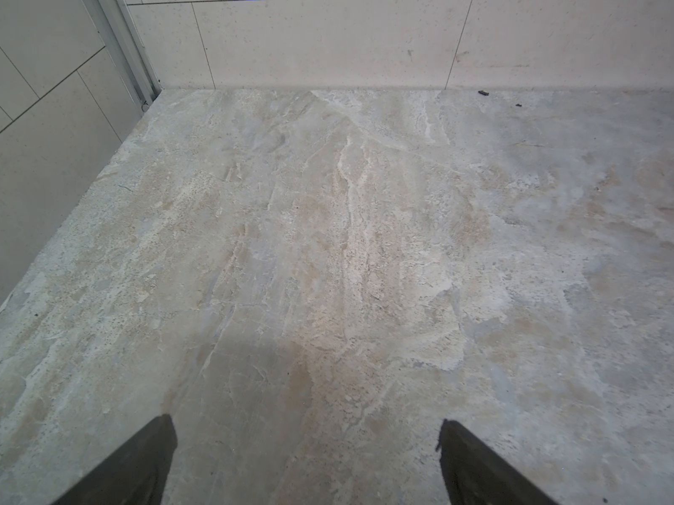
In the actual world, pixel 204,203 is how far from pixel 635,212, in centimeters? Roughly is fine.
33
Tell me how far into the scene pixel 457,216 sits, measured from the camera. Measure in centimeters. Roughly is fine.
23
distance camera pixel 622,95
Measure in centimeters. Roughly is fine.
32
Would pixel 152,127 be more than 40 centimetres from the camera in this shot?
no
